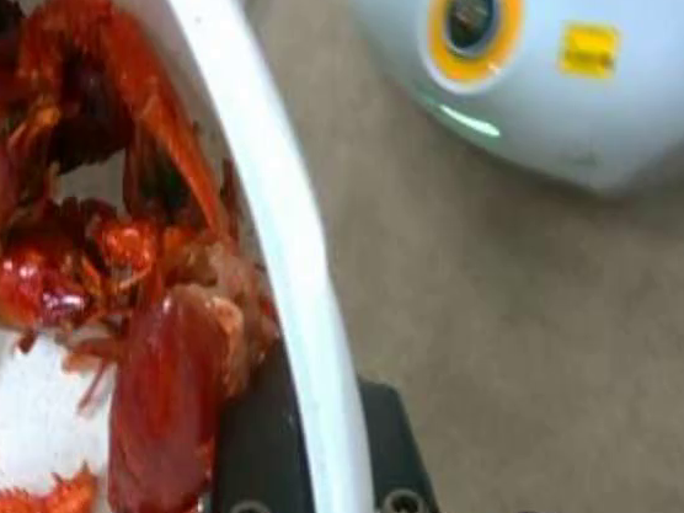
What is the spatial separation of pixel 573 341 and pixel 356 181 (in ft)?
1.08

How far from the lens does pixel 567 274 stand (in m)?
0.77

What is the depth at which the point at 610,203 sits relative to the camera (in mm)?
754

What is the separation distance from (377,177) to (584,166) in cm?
31.4

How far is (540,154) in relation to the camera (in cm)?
63.3

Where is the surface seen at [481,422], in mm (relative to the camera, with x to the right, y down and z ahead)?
(177, 162, 793)

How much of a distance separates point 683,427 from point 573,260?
0.585ft

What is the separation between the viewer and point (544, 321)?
30.44 inches

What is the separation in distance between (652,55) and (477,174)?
307 millimetres

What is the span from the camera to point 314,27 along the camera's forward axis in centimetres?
94.7

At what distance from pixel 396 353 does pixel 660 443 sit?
1.027 feet

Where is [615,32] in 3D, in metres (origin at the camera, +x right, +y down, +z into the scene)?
(0.217, -0.133, 0.533)

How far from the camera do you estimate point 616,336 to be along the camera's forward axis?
73.9 centimetres

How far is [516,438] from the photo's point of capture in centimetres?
77.4

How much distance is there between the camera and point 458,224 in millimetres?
829

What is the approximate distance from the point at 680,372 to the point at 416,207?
33.8cm

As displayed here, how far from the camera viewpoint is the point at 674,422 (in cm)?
70.4

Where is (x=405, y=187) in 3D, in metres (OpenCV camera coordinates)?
(0.085, -0.069, 0.864)
